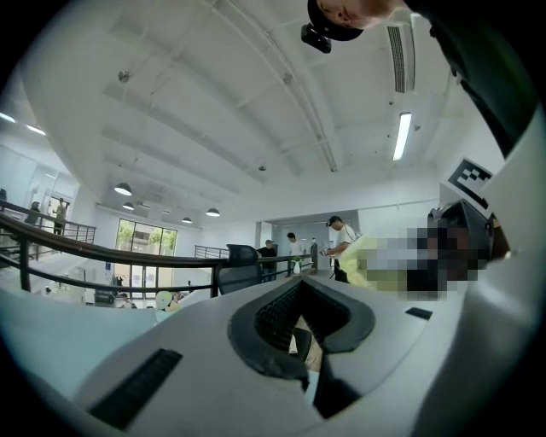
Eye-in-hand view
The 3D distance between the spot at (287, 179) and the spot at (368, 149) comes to 2.71 m.
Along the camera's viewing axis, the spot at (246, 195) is 5.50 m out.
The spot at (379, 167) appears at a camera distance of 2.79 m.
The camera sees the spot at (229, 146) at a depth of 3.27 m.
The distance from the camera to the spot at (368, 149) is 2.60 m.
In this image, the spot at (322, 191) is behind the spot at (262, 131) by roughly 0.96 m.
